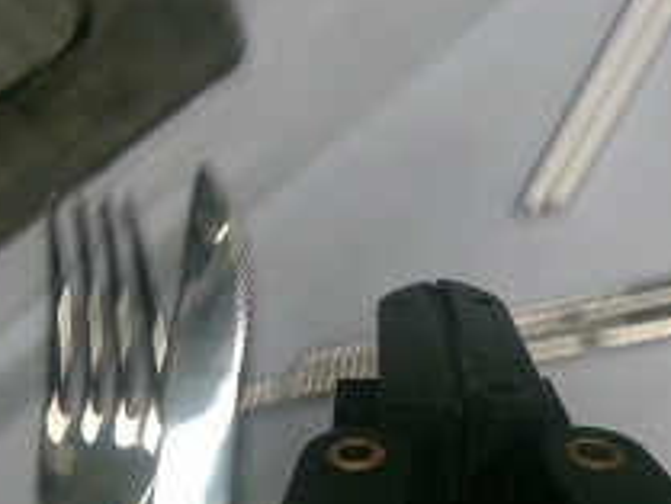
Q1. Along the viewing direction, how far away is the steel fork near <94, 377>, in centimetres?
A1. 13.6 centimetres.

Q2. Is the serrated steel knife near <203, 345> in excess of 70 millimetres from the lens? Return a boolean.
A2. True

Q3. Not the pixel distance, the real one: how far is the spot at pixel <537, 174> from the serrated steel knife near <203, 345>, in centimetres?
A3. 7.8 centimetres.

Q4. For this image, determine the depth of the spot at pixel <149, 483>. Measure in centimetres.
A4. 12.5 centimetres.

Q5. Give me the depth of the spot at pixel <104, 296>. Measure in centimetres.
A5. 14.5 centimetres.

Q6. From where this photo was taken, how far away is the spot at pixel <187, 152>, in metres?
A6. 0.160 metres.

